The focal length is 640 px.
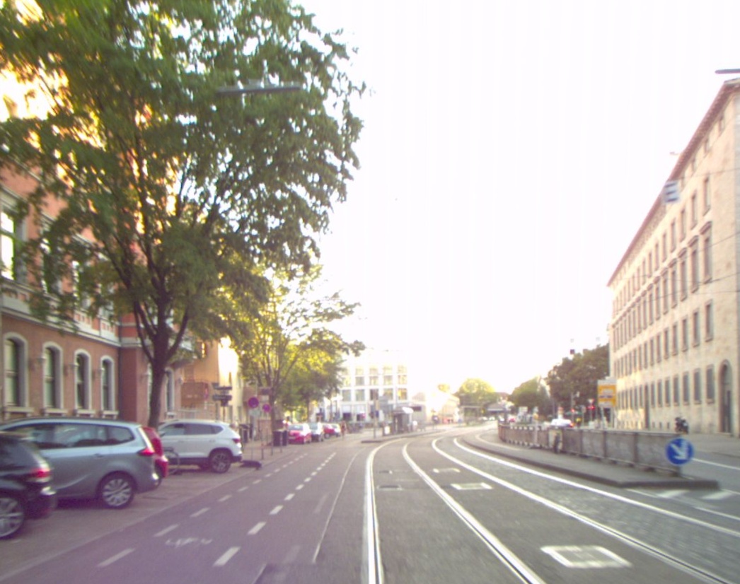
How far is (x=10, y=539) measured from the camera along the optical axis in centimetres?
757

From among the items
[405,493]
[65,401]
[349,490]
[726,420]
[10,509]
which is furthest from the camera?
[726,420]

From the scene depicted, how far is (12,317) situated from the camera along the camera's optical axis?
18.3 meters

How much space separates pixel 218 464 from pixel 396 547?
11.9 metres

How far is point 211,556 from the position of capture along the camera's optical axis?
755 cm

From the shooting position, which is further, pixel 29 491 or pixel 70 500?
pixel 70 500

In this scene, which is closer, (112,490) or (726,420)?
(112,490)

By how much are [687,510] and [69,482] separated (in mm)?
10771

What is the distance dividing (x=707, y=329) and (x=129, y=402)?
3821 cm

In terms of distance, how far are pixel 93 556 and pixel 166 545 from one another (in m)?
1.02

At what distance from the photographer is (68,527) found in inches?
372

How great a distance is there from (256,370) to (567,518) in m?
33.6

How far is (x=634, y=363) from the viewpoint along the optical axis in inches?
2956

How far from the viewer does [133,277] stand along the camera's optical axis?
16.3m

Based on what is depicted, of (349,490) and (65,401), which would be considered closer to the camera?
(349,490)

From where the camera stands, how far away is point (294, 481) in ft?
56.3

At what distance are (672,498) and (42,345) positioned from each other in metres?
18.3

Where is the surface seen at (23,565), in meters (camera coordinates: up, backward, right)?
(-3.28, -7.01, -4.25)

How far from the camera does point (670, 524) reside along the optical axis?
9632 mm

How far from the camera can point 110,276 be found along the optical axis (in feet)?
61.2

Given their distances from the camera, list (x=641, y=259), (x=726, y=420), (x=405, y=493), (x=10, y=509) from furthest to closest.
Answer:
(x=641, y=259), (x=726, y=420), (x=405, y=493), (x=10, y=509)

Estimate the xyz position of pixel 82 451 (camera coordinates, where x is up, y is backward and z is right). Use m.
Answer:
(-2.99, -11.47, -5.52)

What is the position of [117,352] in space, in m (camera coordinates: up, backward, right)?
(-2.53, -26.17, -10.65)
